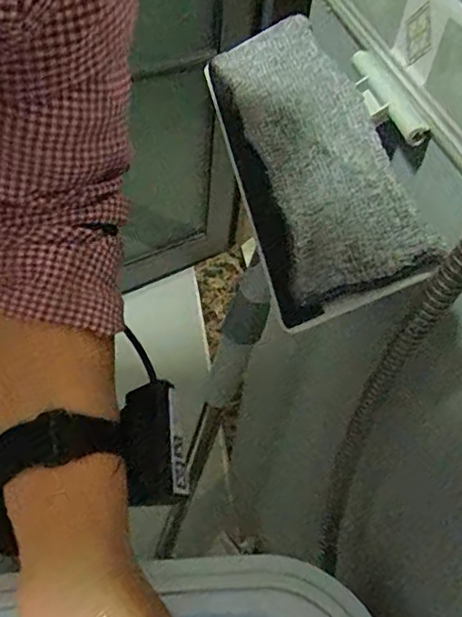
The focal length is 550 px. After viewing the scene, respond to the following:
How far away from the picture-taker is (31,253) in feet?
0.955

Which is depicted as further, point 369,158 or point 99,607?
point 369,158

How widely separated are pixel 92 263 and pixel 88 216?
2.7 cm

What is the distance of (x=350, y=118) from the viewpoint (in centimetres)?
31.4

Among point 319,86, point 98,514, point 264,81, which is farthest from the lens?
point 264,81

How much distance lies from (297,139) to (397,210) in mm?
97

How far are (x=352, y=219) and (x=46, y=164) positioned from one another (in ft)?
0.502

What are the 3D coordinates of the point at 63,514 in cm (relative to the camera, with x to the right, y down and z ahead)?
(-8.3, 10.1, 27.2)

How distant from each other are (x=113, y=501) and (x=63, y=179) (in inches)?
6.63

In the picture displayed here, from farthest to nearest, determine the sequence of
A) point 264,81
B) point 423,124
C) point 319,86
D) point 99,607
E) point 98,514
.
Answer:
point 264,81
point 319,86
point 423,124
point 98,514
point 99,607

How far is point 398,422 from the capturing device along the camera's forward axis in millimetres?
363

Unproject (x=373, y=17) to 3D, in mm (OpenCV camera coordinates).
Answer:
(93, -190, 363)

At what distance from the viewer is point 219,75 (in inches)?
16.50

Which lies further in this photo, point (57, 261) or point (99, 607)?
point (57, 261)

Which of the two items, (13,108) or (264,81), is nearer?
(13,108)

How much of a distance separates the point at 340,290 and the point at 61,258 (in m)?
0.149

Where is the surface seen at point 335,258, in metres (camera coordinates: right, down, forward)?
(0.049, -0.024, 0.262)

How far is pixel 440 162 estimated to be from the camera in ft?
0.974

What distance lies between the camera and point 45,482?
0.279m

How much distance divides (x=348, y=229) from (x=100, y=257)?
140mm

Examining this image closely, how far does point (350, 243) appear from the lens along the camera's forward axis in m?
0.260

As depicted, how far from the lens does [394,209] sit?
0.857 ft

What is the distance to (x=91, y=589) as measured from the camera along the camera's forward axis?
25.3 cm
